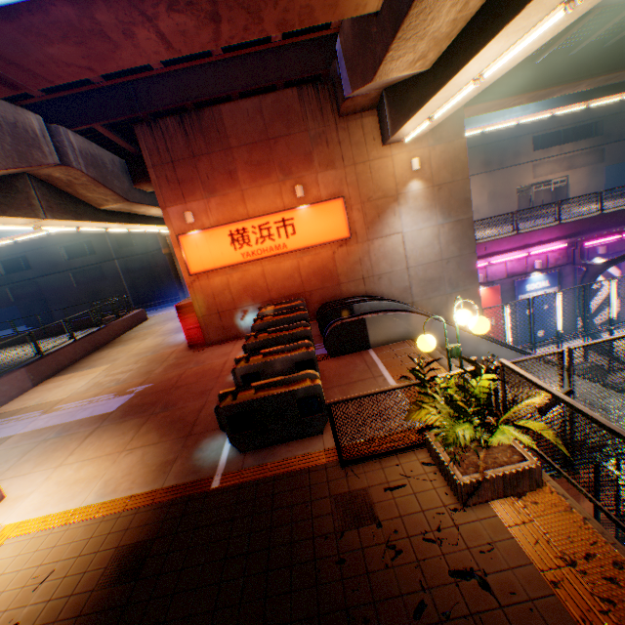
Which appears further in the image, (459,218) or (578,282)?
(578,282)

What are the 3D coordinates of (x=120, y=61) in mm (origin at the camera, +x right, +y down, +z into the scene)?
(-3701, -4850, 6027)

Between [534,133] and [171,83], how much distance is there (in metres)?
41.1

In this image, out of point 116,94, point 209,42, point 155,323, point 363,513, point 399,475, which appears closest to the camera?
point 363,513

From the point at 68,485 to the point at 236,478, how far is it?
148 inches

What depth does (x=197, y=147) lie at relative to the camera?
38.6 feet

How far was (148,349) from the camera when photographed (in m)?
15.4

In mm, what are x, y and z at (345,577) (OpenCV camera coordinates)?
(368, 2983, 3516)

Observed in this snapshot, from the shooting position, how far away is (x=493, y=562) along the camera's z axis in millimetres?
3326

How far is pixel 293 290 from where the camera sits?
13.3m

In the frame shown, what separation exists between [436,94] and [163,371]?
12.1 meters

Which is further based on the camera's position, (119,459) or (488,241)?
(488,241)

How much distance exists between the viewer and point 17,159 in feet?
28.3

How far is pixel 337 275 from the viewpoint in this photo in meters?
13.3

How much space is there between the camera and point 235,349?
485 inches

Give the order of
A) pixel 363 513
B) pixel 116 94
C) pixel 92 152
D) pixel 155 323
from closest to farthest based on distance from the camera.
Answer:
pixel 363 513 < pixel 116 94 < pixel 92 152 < pixel 155 323

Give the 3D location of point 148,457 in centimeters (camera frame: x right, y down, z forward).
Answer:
(-345, 306, 660)

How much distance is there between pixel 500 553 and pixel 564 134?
49.4 metres

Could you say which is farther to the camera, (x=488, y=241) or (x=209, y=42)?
(x=488, y=241)

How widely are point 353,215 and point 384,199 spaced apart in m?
1.40

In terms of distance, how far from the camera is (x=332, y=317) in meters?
11.1

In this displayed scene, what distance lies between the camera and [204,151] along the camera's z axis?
38.7 ft

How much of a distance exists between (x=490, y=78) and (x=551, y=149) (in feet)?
130
